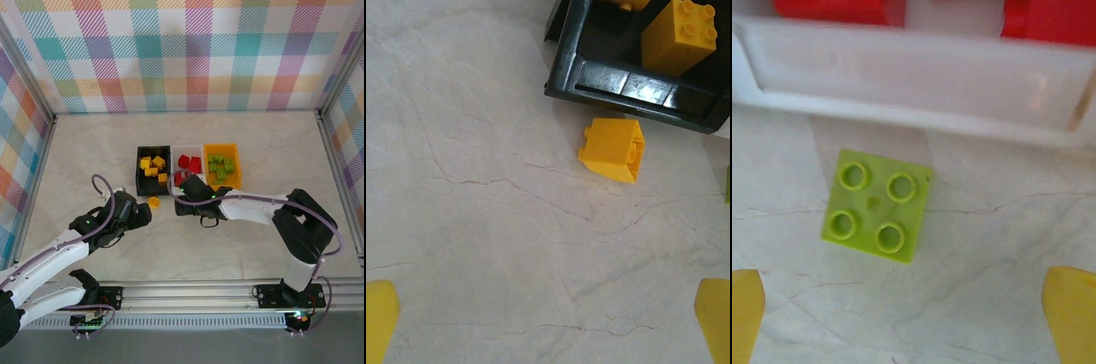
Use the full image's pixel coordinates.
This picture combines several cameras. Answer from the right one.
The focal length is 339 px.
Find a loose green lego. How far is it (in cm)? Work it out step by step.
Position in the image: (877, 205)
Opposite edges: (865, 252), (886, 158)
Span in the image = √((886 − 865)² + (252 − 158)²) = 96 px
Actual span ≈ 3.1 cm
Distance = focal length × actual span / span in the image = 339 × 3.1 / 96 = 10.9 cm
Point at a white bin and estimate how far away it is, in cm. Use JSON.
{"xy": [918, 68], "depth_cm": 8.7}
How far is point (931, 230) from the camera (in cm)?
12.5
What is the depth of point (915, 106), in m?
0.09
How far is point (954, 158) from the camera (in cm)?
12.5
